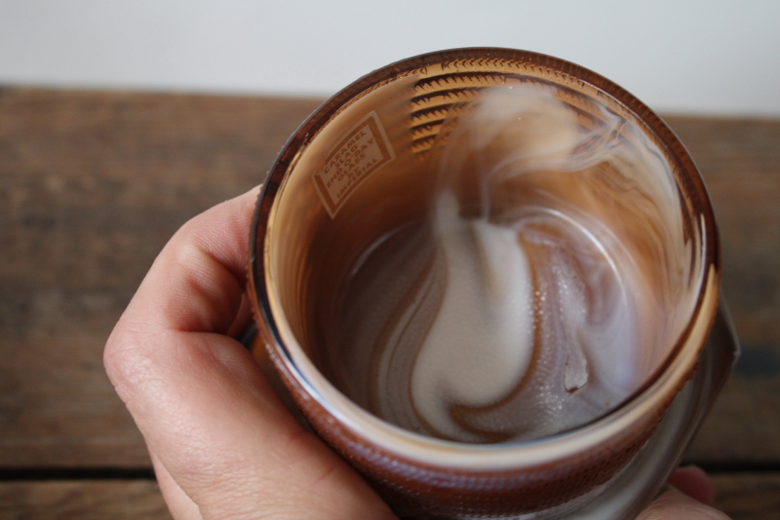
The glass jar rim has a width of 82 mm.
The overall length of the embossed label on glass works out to 22 mm.
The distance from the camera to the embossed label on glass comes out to 221 mm.
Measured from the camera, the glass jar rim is 167 mm away.
